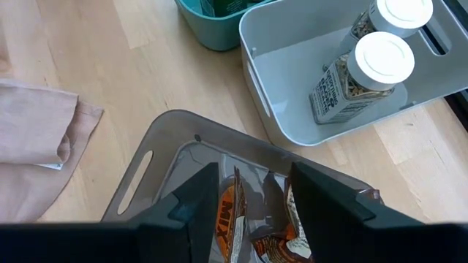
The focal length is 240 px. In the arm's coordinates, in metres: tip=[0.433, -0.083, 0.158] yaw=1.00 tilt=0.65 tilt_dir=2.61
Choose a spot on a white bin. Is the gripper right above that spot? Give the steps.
White bin: pixel (293, 30)
Where the gripper would land: (246, 187)
Offset right in the picture ≈ 0.055 m
Offset up in the picture ≈ 0.177 m
Picture right, in the arm's axes = (cos(yaw), sin(yaw)) = (cos(1.00), sin(1.00)) = (0.540, 0.841)
Picture up, in the arm's axes = (-sin(yaw), cos(yaw)) = (-0.841, 0.540)
Move = offset right · picture right + offset up · picture up = 0.055 · (0.540, 0.841) + 0.177 · (-0.841, 0.540) = (-0.119, 0.142) m
Goal = tip + move = (0.433, -0.083) + (-0.119, 0.142) = (0.314, 0.059) m
Distance to move = √((-0.119)² + 0.142²) = 0.185 m
Lined up (within 0.02 m)? 0.185 ≥ 0.02, so no
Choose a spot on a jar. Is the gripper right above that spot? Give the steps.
Jar: pixel (360, 79)
Where the gripper would land: (246, 187)
Offset right in the picture ≈ 0.085 m
Offset up in the picture ≈ 0.076 m
Picture right, in the arm's axes = (cos(yaw), sin(yaw)) = (cos(1.00), sin(1.00)) = (0.540, 0.841)
Picture up, in the arm's axes = (-sin(yaw), cos(yaw)) = (-0.841, 0.540)
Move = offset right · picture right + offset up · picture up = 0.085 · (0.540, 0.841) + 0.076 · (-0.841, 0.540) = (-0.018, 0.113) m
Goal = tip + move = (0.433, -0.083) + (-0.018, 0.113) = (0.415, 0.030) m
Distance to move = √((-0.018)² + 0.113²) = 0.114 m
Lined up (within 0.02 m)? 0.114 ≥ 0.02, so no
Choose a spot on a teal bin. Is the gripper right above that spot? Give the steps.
Teal bin: pixel (215, 29)
Where the gripper would land: (246, 187)
Offset right in the picture ≈ -0.033 m
Offset up in the picture ≈ 0.153 m
Picture right, in the arm's axes = (cos(yaw), sin(yaw)) = (cos(1.00), sin(1.00)) = (0.540, 0.841)
Picture up, in the arm's axes = (-sin(yaw), cos(yaw)) = (-0.841, 0.540)
Move = offset right · picture right + offset up · picture up = -0.033 · (0.540, 0.841) + 0.153 · (-0.841, 0.540) = (-0.146, 0.055) m
Goal = tip + move = (0.433, -0.083) + (-0.146, 0.055) = (0.287, -0.028) m
Distance to move = √((-0.146)² + 0.055²) = 0.156 m
Lined up (within 0.02 m)? 0.156 ≥ 0.02, so no
